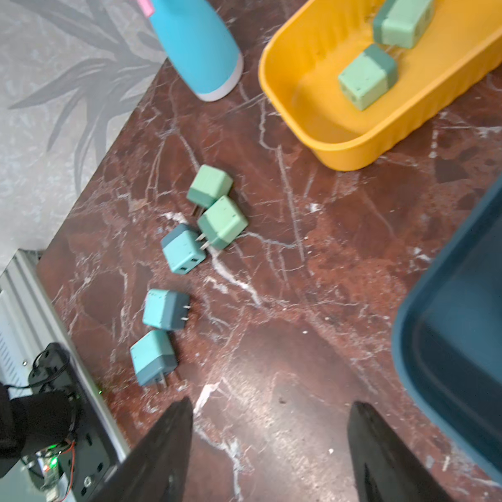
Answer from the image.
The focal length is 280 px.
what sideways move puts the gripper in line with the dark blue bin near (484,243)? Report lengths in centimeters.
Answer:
right by 18 cm
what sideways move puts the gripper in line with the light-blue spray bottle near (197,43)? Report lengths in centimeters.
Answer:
left by 9 cm
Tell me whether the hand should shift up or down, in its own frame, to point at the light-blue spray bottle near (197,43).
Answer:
up
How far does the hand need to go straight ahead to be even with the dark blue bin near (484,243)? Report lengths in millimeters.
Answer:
152 mm
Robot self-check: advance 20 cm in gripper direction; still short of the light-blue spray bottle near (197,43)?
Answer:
yes
